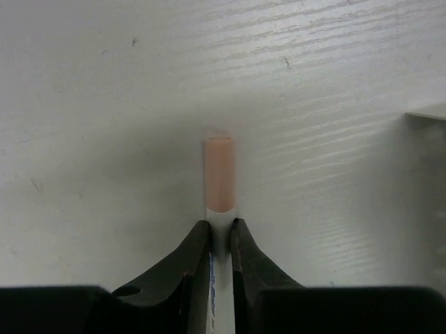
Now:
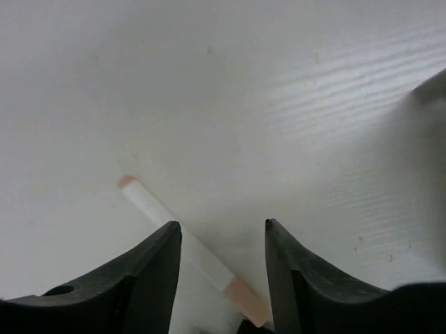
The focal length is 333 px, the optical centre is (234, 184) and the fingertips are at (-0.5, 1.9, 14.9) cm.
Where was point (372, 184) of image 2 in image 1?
[349, 227]
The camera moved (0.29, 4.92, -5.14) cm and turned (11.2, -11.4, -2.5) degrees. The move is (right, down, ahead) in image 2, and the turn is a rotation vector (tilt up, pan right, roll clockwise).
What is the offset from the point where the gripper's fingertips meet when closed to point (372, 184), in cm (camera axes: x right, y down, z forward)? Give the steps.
In image 1: (349, 227)
Lens distortion: small
Without the rotation = (349, 227) rotated by (-11.2, 11.4, 2.5) degrees = (434, 311)
Shift in y = 311 - 184 = 127 px
Pixels from centre = 311 - 184 = 127 px
Depth = (focal length * move down - pixels from centre * move ahead) / shift = (333 * 4.92 - 127 * (-5.14)) / 127 = (1638.36 - (-652.78)) / 127 = 2291.14 / 127 = 18.0 cm
Right of the camera = (x - centre x) * depth / focal length = (372 - 234) * 18.0 / 333 = 7.5 cm
Down from the camera = (y - centre y) * depth / focal length = (184 - 184) * 18.0 / 333 = 0.0 cm
Offset = (right, down, depth) - fingertips = (7.5, 0.0, 18.0) - (-0.5, 1.9, 14.9) = (8.0, -1.9, 3.1) cm
Is that point where the fingertips would close? no
